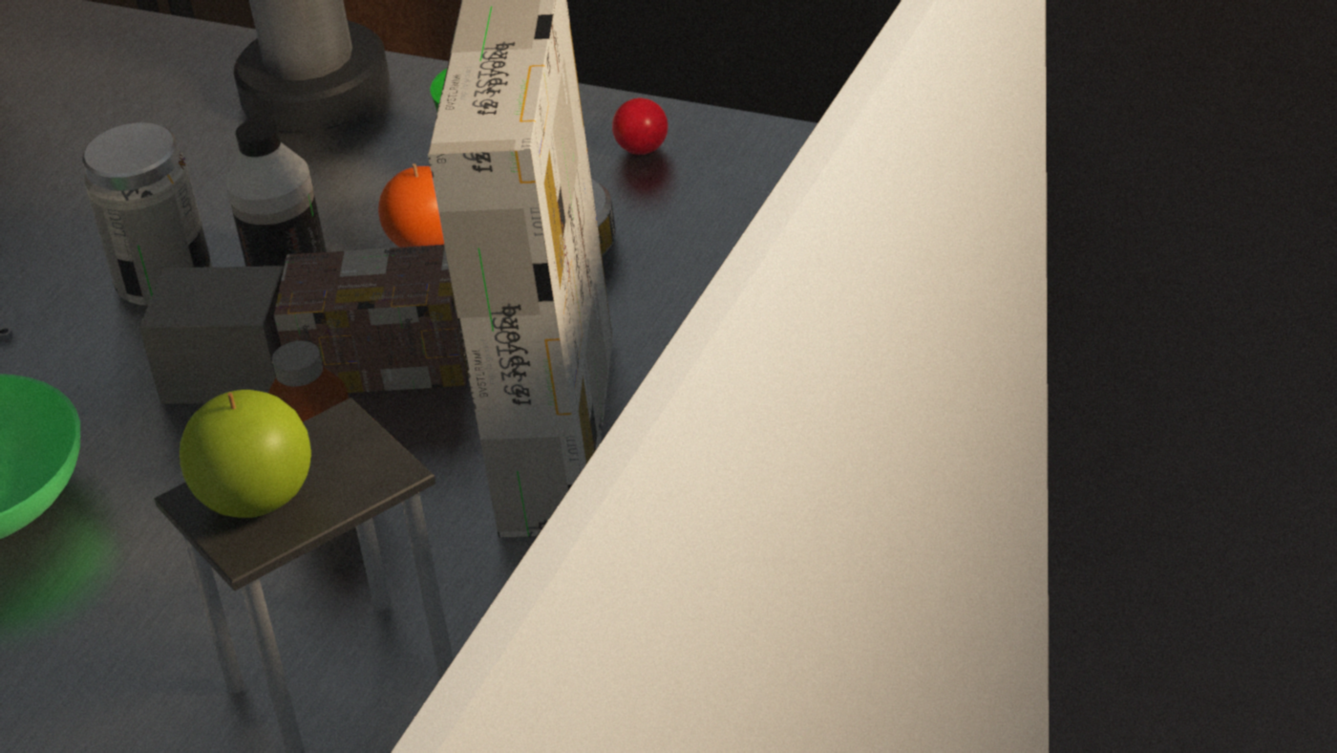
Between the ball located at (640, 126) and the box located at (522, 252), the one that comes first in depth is the box.
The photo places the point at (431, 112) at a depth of 2.08 metres.
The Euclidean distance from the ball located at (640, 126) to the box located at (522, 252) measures 0.46 metres.
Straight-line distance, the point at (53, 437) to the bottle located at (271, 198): 0.23 metres.
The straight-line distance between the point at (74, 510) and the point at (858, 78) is 0.60 metres.
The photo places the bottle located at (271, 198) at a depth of 1.85 metres.
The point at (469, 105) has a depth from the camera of 1.53 metres.
